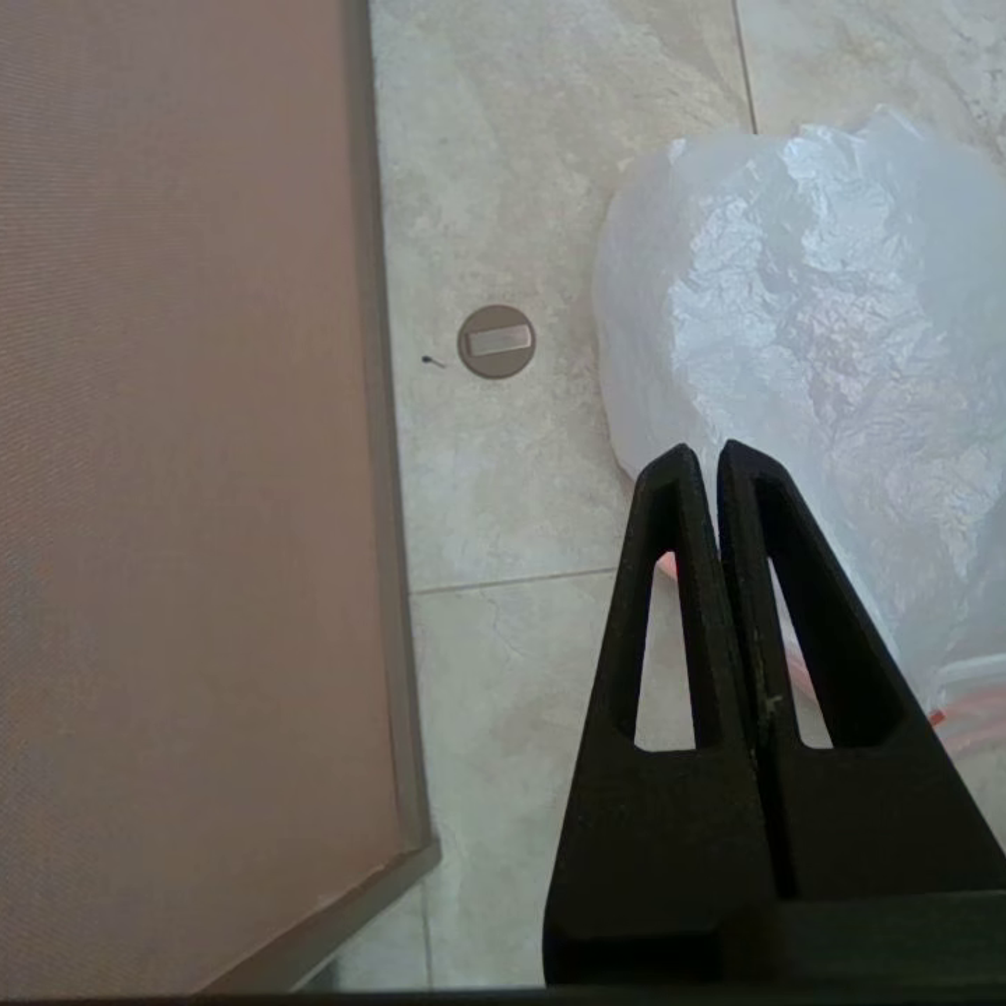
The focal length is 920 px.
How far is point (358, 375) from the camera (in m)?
0.606
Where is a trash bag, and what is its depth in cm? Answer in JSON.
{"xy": [841, 323], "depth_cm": 53.9}
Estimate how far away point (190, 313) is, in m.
0.387
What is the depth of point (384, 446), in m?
0.641
